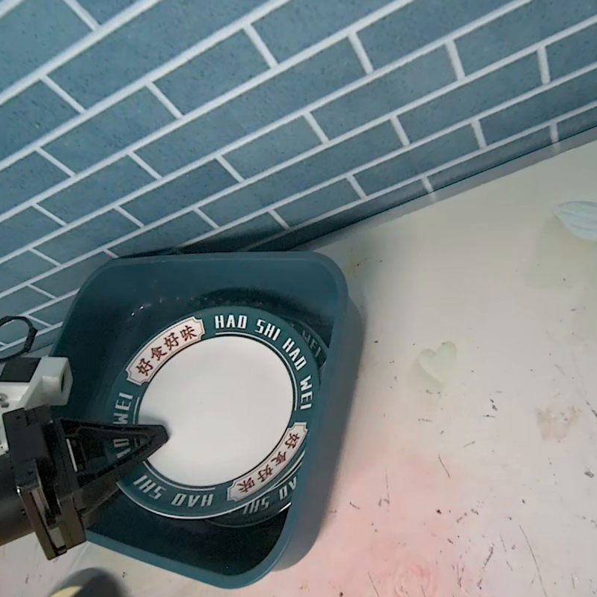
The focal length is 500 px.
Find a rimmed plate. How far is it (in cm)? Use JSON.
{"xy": [220, 378], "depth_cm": 44.6}
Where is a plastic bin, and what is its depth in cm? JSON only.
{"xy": [141, 292], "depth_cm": 57.5}
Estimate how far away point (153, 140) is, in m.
0.432
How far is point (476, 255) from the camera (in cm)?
44.4
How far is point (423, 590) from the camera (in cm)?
35.5
